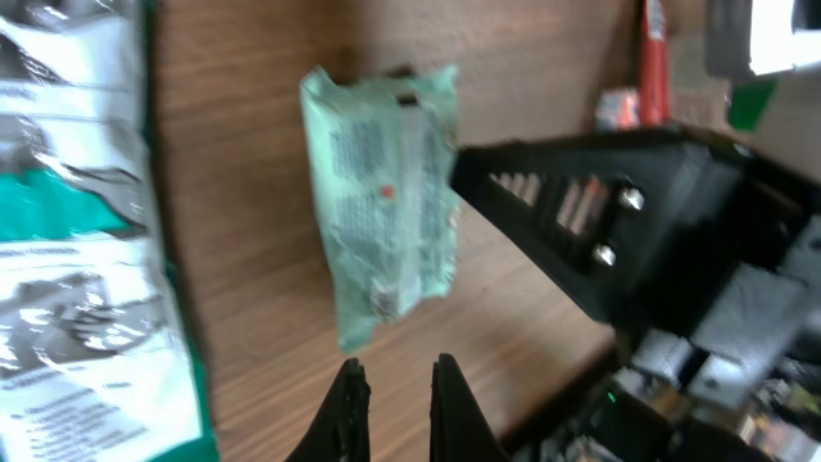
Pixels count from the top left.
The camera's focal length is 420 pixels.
Which way is the tissue packet at (380,122) from the gripper, left or right? Reply in plain English.
=> To grasp the tissue packet at (380,122), the jaws have to slide left.
To aim at the tissue packet at (380,122), must I shift up or down in what my camera sees? Reply in plain English.
=> To line up on the tissue packet at (380,122), the camera view shows the gripper should go up.
